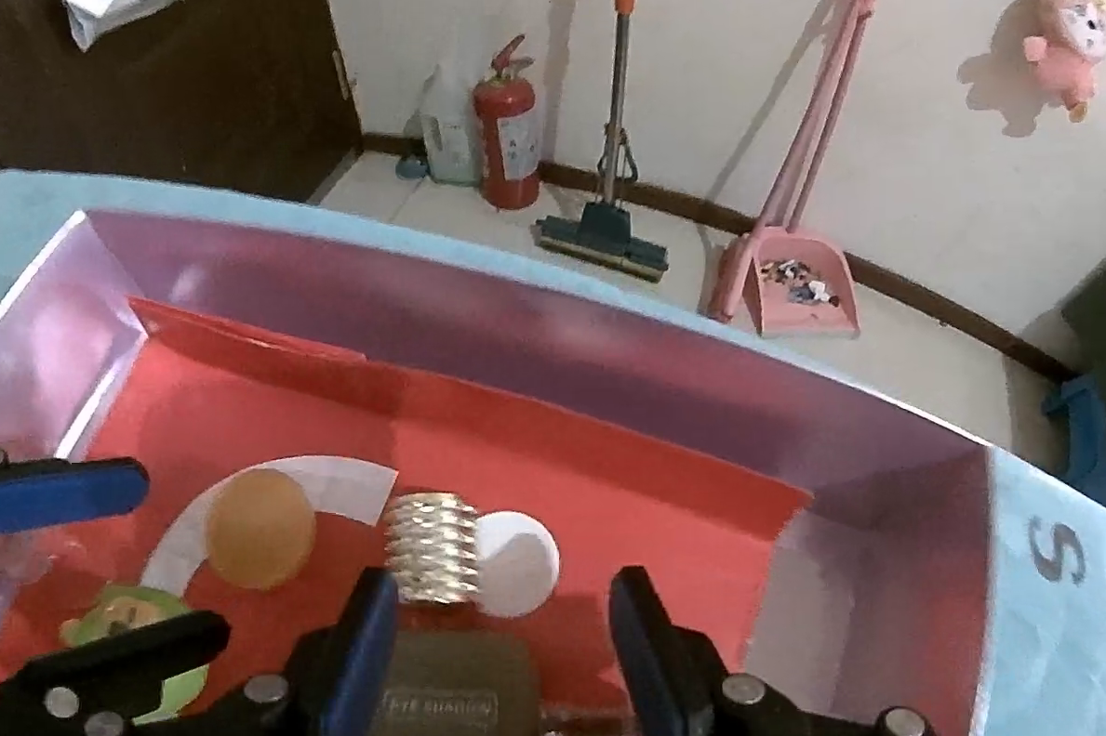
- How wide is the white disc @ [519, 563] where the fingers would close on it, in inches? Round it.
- That'd be about 1 in.
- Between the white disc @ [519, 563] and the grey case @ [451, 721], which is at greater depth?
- The white disc is further.
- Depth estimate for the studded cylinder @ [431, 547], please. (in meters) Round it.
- The camera is 0.16 m from the studded cylinder @ [431, 547].
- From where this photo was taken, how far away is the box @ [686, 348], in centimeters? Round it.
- Its depth is about 13 cm.
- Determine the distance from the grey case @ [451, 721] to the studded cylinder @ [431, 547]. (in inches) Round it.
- Somewhere around 2 in.
